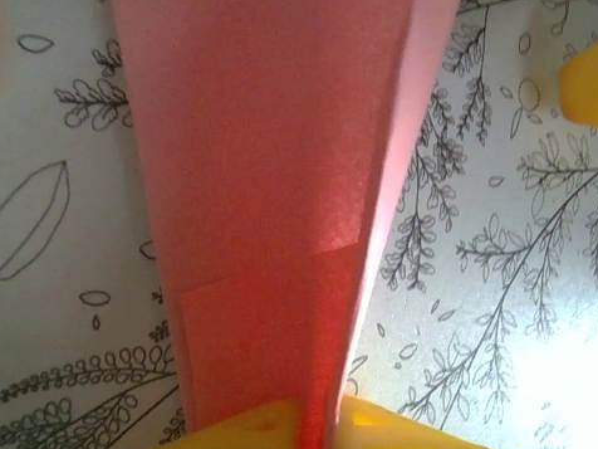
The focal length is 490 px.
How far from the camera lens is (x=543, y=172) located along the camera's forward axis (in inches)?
5.35

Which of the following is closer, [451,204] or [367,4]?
[367,4]

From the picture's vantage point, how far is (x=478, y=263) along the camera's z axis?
0.402 feet

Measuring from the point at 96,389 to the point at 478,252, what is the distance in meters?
0.092

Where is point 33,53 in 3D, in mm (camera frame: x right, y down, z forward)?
(-41, -26, 76)

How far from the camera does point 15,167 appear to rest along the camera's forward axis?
74mm

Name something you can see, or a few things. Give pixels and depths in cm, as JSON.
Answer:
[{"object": "paper plane", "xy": [277, 126], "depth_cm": 8.9}]

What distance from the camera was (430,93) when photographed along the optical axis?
0.381ft

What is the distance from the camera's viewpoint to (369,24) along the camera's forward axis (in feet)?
0.317

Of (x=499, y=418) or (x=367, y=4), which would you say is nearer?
(x=367, y=4)

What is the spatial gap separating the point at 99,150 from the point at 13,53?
1.8 cm

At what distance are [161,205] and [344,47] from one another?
0.148 feet

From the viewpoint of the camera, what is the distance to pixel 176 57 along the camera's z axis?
0.083m

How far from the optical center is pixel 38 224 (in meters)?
0.076

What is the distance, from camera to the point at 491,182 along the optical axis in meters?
0.126

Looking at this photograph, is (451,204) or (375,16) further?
(451,204)

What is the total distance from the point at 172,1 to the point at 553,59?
0.362 ft

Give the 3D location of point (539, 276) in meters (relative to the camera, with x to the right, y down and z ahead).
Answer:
(0.067, 0.014, 0.135)
